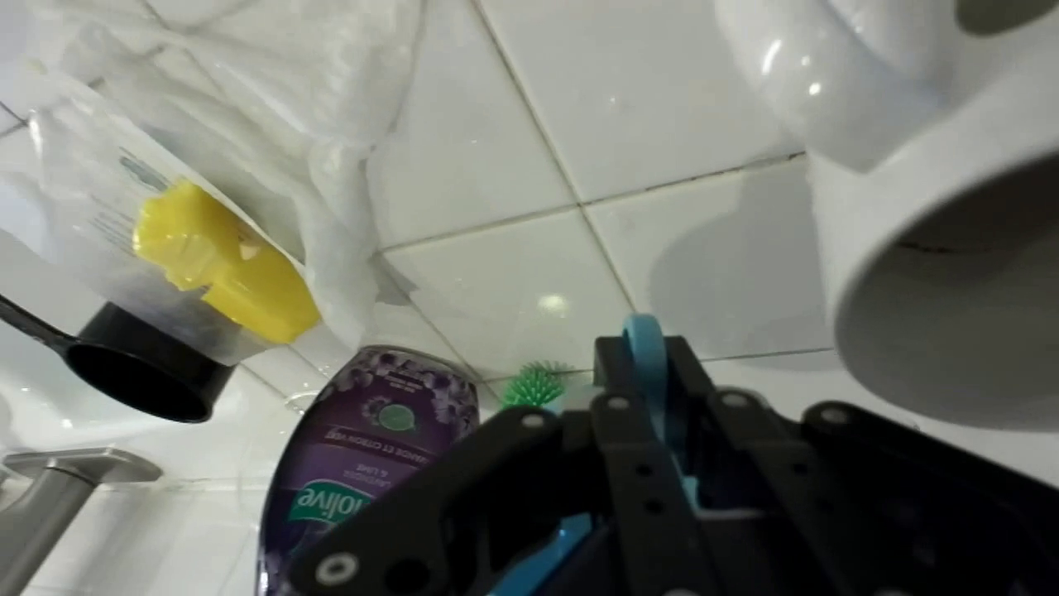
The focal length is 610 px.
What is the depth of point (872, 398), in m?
0.297
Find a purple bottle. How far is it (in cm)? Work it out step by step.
Pixel: (365, 456)
Opposite edges: (261, 532), (445, 364)
Apparent span = sqrt((445 - 261)^2 + (532 - 364)^2) = 249 px
True span: about 12.3 cm
Distance = focal length * true span / apparent span = 610 * 12.3 / 249 = 30.1 cm
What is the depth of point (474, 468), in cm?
10.6
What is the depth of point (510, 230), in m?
0.258
